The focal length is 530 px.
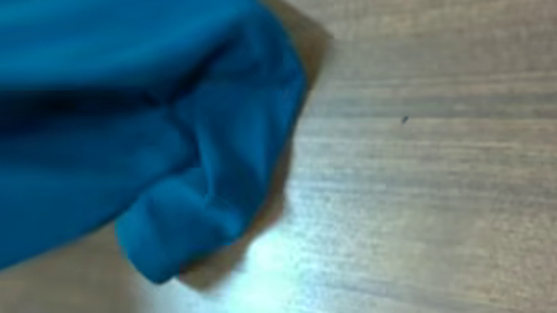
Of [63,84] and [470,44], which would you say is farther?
[63,84]

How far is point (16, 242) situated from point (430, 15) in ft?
0.962

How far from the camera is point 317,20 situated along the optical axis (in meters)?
0.348

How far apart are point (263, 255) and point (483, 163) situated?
137 millimetres

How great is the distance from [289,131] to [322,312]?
113mm

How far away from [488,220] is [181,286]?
7.72 inches

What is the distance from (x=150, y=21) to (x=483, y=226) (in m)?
0.257

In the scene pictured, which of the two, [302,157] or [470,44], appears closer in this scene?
[470,44]

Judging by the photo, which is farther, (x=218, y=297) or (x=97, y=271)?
(x=97, y=271)

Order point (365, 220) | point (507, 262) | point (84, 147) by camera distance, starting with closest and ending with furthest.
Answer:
point (507, 262), point (365, 220), point (84, 147)

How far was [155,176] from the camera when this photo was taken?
35.0 cm

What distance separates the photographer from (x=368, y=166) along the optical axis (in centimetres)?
29.9

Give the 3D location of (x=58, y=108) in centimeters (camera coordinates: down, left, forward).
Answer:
(-3.2, 14.6, 34.9)

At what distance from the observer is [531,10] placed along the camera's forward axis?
10.92 inches

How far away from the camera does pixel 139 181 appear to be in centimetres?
34.9

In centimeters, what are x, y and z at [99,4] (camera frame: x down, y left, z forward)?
(-11.1, 13.1, 38.4)

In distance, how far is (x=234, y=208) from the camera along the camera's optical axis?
0.318 m

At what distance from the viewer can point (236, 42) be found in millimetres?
346

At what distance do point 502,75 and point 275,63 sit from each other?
139 millimetres

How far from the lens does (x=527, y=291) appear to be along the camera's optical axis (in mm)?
241

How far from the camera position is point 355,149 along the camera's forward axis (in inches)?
12.09

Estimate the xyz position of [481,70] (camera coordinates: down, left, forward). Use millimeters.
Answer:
(-46, -109, 282)

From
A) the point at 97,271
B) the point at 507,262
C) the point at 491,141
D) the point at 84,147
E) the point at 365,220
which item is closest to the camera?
the point at 507,262
